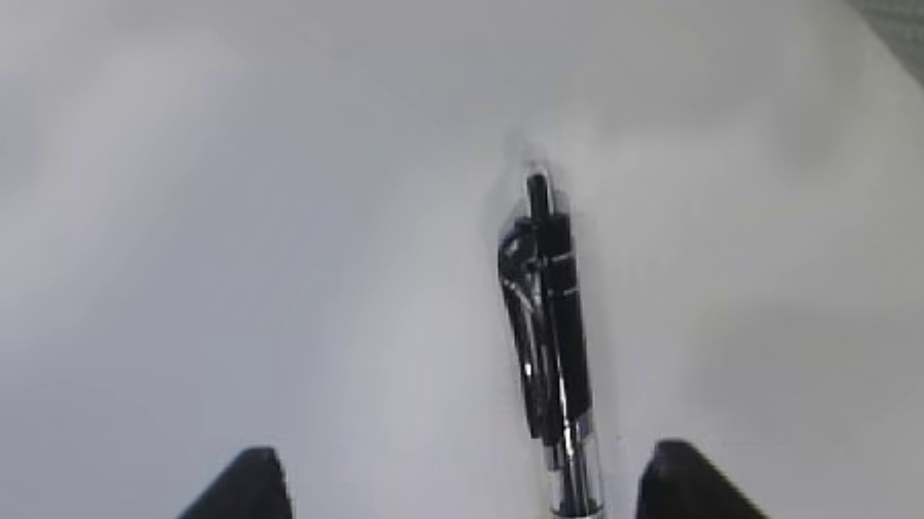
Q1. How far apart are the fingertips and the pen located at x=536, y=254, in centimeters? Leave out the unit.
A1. 8.8

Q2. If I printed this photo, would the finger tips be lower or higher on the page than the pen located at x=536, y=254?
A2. lower

